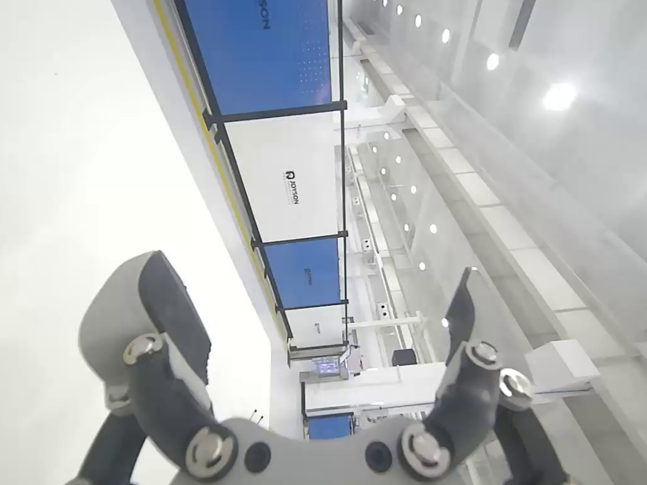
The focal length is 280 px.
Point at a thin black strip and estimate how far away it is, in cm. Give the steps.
Pixel: (341, 105)
Endpoints: (205, 119), (346, 104)
Size in pixels = √((346 − 205)² + (119 − 104)²) = 142 px
True size ≈ 86.9 cm
Distance = focal length × true size ÷ size in pixels = 280 × 86.9 ÷ 142 = 171.4 cm
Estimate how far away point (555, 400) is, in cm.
274.1
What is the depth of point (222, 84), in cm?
162.4
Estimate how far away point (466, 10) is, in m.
3.91
